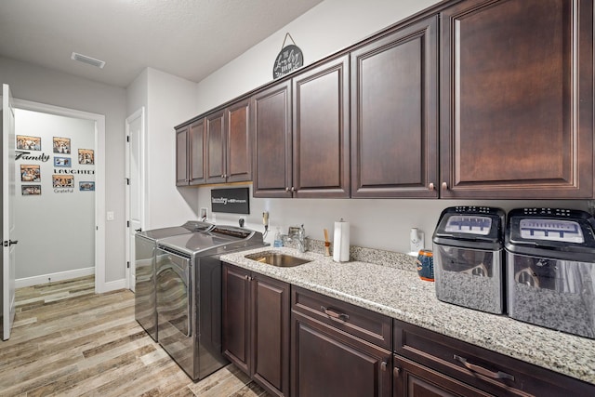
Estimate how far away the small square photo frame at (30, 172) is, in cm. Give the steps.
Opposite edges: (20, 173), (40, 173)
Real size ~ 30.5 cm
Size in the image = 40 - 20 = 20 px
Focal length ~ 270 px
Depth = focal length * real size / size in the image = 270 * 30.5 / 20 = 411.8 cm
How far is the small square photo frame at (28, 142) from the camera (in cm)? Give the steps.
Opposite edges: (16, 142), (40, 144)
Real size ~ 36.8 cm
Size in the image = sqrt((40 - 16)**2 + (144 - 142)**2) = 24 px
Depth = focal length * real size / size in the image = 270 * 36.8 / 24 = 414.0 cm
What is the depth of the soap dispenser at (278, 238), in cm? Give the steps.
Opposite edges: (277, 226), (277, 247)
Real size ~ 18.9 cm
Size in the image = 247 - 226 = 21 px
Depth = focal length * real size / size in the image = 270 * 18.9 / 21 = 243.0 cm
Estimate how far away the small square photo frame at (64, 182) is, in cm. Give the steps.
Opposite edges: (52, 181), (73, 181)
Real size ~ 34.3 cm
Size in the image = 73 - 52 = 21 px
Depth = focal length * real size / size in the image = 270 * 34.3 / 21 = 441.0 cm
